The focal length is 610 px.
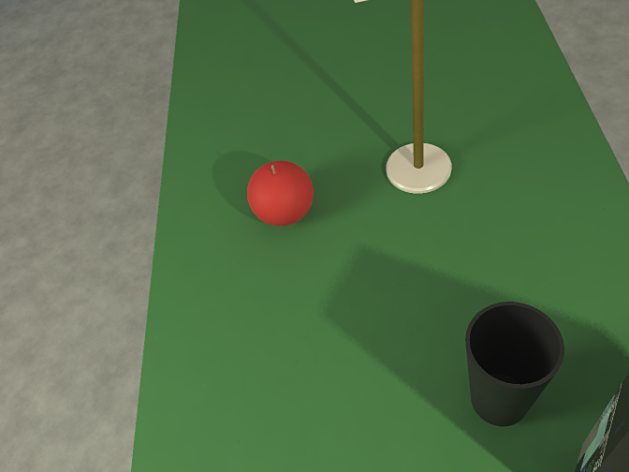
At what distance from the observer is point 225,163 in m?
0.73

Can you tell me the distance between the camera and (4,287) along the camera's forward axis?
1.56m

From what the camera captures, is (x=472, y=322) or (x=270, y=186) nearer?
(x=472, y=322)

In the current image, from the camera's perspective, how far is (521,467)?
0.48 meters

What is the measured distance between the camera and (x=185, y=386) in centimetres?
56.8

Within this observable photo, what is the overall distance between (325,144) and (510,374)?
1.122 ft

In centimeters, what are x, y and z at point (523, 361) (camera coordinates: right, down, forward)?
(17.0, 10.1, 49.6)

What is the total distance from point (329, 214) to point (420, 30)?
21.7 centimetres

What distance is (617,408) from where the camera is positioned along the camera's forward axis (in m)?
0.37

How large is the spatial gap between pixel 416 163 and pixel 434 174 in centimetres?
2.4

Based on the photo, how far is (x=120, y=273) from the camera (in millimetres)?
1535

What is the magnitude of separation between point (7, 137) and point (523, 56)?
1667 mm

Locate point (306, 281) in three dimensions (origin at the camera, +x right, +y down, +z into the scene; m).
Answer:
(-0.008, 0.046, 0.617)

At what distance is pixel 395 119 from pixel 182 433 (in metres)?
0.42

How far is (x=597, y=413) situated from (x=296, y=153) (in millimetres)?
417

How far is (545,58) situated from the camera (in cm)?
76.2

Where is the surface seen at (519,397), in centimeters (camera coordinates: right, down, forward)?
(14.5, 11.4, 43.4)

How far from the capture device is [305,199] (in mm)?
628

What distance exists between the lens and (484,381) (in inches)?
17.09
